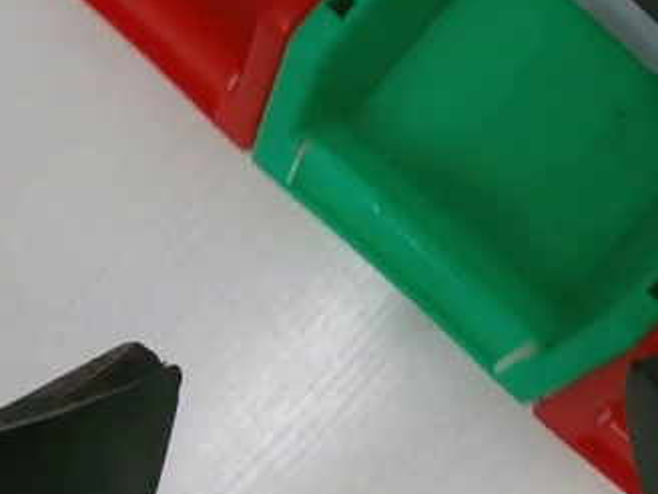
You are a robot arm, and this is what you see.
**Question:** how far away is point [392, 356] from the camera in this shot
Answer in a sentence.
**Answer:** Point [392, 356] has a depth from the camera of 31.2 cm.

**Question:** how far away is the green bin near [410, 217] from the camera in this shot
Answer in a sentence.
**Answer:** The green bin near [410, 217] has a depth from the camera of 26.3 cm.

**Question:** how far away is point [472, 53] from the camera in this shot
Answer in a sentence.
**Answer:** Point [472, 53] has a depth from the camera of 29.8 cm.

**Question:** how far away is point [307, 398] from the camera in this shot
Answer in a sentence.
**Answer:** Point [307, 398] has a depth from the camera of 31.9 cm.

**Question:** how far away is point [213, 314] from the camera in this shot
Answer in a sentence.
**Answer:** Point [213, 314] has a depth from the camera of 32.4 cm.

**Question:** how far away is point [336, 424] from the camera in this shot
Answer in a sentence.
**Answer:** Point [336, 424] has a depth from the camera of 31.7 cm.

